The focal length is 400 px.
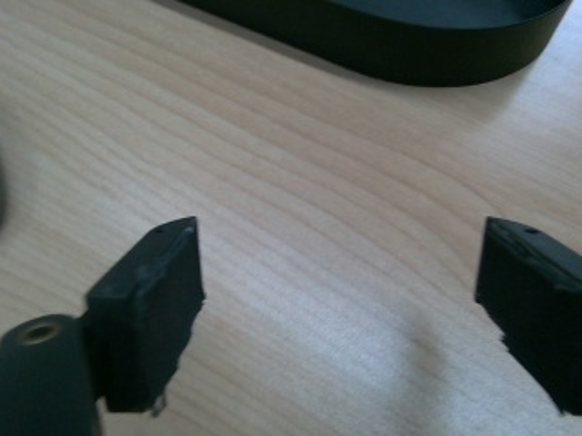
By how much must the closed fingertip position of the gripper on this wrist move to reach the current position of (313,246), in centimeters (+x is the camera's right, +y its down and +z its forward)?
(-0.5, 0.4, 2.8)

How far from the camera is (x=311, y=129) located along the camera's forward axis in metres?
0.167

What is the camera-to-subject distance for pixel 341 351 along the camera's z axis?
0.398 ft

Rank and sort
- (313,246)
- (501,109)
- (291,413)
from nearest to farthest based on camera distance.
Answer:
1. (291,413)
2. (313,246)
3. (501,109)

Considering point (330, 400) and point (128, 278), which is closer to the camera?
point (128, 278)

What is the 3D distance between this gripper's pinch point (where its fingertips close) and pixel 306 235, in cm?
3.1

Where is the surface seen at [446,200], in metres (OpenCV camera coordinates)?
(0.059, -0.007, 0.148)

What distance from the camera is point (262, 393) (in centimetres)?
11.6

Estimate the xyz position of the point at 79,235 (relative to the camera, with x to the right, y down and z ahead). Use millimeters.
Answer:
(-75, 6, 143)

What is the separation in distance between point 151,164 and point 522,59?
172 mm

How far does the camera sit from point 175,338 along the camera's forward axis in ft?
0.262

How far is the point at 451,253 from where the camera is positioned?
137 millimetres

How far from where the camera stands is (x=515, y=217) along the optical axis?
0.144 m

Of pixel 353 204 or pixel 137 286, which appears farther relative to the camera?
pixel 353 204

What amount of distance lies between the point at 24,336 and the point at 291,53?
0.168 meters

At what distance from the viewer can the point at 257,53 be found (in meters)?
0.193

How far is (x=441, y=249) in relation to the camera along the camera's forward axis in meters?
0.138

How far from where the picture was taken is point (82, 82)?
18.4 cm

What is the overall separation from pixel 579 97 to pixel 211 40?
0.176 metres

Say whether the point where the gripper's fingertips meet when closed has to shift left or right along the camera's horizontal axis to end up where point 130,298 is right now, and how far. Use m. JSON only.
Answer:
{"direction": "left", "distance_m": 0.039}

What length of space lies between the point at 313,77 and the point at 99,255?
0.119m

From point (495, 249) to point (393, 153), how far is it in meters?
0.082

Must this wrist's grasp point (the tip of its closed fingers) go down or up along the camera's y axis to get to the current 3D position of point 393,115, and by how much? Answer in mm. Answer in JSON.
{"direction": "up", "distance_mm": 51}

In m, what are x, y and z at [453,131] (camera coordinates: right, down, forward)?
(0.069, -0.037, 0.166)

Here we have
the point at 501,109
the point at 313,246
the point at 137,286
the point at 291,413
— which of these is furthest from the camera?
the point at 501,109

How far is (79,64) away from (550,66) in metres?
0.226

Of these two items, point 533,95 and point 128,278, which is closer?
point 128,278
